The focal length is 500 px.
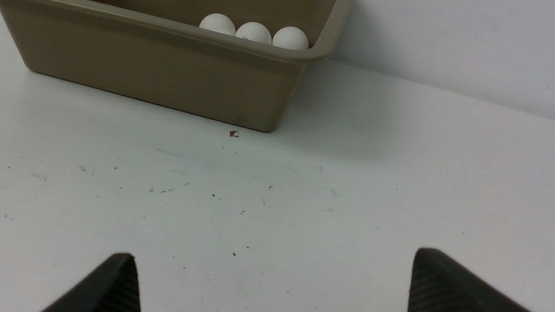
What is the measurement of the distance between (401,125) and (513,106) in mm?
165

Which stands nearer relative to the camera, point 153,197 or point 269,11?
point 153,197

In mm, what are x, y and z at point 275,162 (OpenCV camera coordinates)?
(-2, 6, 419)

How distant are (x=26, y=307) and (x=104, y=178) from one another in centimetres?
11.7

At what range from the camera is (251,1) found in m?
0.563

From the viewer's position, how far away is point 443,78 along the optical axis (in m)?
0.584

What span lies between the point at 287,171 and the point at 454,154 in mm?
165

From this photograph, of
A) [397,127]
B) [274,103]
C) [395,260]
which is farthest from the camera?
[397,127]

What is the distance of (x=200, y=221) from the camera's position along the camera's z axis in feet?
1.147

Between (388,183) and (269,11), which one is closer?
(388,183)

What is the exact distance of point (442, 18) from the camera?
54.6cm

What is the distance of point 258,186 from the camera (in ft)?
1.282

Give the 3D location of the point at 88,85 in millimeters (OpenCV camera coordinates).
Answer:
(-176, -66, 467)

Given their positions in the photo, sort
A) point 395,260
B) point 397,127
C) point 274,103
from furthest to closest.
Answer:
point 397,127
point 274,103
point 395,260

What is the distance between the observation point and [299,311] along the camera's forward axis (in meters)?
0.301

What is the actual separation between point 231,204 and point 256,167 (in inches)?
2.06

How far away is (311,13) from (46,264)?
1.244 ft

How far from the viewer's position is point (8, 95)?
1.437 feet

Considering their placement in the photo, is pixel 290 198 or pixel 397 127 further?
pixel 397 127

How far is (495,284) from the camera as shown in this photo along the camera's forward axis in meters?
0.345

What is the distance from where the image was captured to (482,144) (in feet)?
1.621

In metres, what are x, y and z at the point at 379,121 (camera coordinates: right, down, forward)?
(0.101, -0.034, 0.503)

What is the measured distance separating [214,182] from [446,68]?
32.6 centimetres
